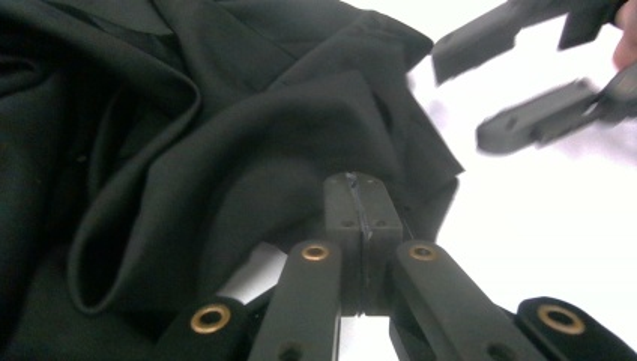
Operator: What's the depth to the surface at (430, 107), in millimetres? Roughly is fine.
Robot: 191 millimetres
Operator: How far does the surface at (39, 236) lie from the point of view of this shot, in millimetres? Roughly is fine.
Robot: 88 millimetres
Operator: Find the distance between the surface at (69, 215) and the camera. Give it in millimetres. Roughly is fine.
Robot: 86 millimetres
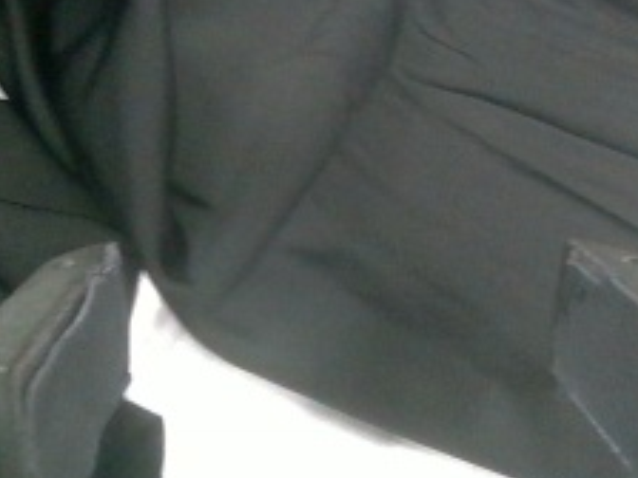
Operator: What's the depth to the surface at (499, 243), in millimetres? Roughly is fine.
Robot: 144 millimetres
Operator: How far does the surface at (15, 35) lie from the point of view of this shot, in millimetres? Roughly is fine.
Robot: 124 millimetres
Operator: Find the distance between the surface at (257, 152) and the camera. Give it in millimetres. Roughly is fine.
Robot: 126 millimetres
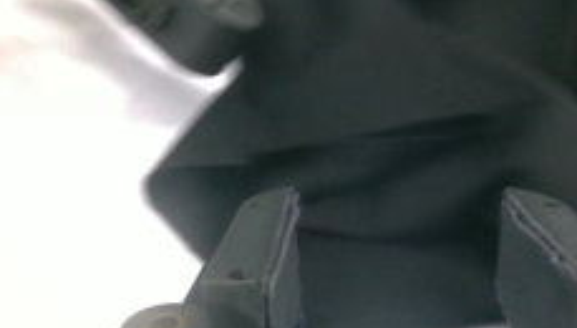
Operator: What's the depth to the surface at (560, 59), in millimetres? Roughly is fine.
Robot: 156 millimetres
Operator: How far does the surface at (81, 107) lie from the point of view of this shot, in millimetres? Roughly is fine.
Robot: 189 millimetres
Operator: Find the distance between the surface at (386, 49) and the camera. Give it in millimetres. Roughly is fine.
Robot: 144 millimetres
